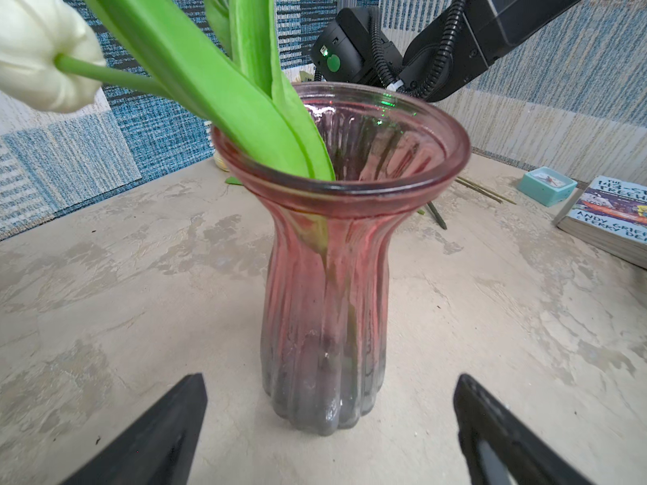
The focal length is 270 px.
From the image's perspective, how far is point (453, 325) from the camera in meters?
0.292

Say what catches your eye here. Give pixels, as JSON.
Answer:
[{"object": "pink ribbed glass vase", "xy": [332, 272]}]

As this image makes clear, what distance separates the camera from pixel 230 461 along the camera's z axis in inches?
8.21

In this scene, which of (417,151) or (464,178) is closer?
(417,151)

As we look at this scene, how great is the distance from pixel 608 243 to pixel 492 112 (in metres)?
0.339

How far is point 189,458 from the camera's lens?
0.280 ft

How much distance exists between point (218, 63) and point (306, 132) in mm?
43

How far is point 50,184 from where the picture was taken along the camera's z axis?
0.405 m

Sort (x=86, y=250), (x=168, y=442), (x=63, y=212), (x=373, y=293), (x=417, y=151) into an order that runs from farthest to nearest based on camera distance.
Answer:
(x=63, y=212) > (x=86, y=250) > (x=373, y=293) > (x=417, y=151) > (x=168, y=442)

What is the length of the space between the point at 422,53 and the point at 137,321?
0.366 m

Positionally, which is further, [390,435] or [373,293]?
[390,435]

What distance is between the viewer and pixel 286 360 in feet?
0.563

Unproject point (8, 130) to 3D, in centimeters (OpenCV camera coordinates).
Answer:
(-41.0, -13.7, 35.4)

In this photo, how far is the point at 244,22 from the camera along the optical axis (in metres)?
0.096

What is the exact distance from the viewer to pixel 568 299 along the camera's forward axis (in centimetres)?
31.9

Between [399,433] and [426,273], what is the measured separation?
176 millimetres

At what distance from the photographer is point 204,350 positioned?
0.875 feet

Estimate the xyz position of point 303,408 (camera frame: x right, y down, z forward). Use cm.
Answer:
(-1.4, 10.6, 18.9)
